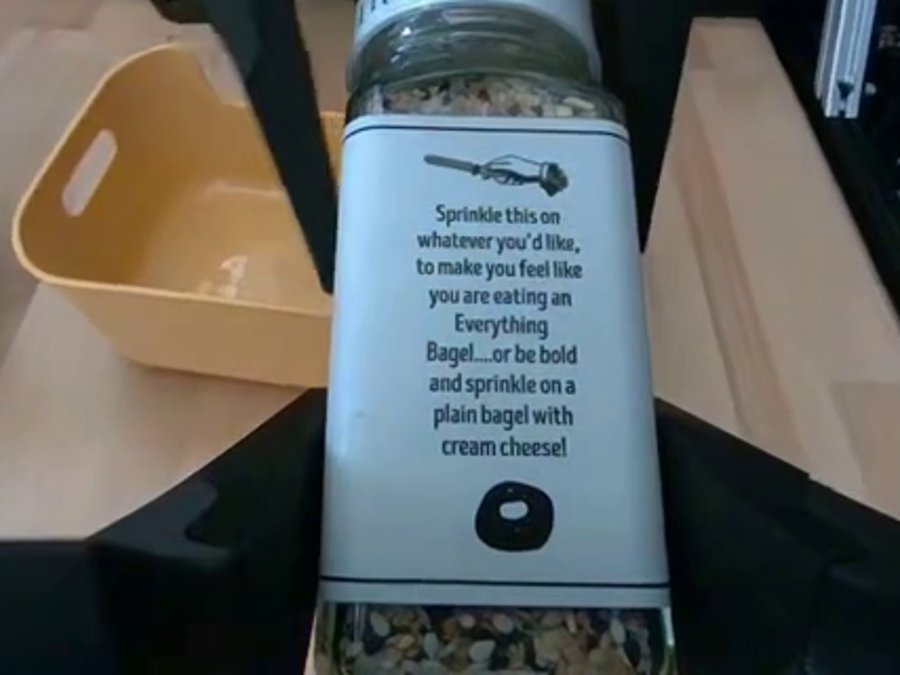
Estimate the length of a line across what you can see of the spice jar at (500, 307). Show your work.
True span: about 4.1 cm
Edge pixels: (336, 307), (641, 307)
Span in pixels = 641 - 336 = 305 px
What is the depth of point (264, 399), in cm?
30.1
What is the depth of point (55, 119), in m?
0.411
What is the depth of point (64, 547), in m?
0.038
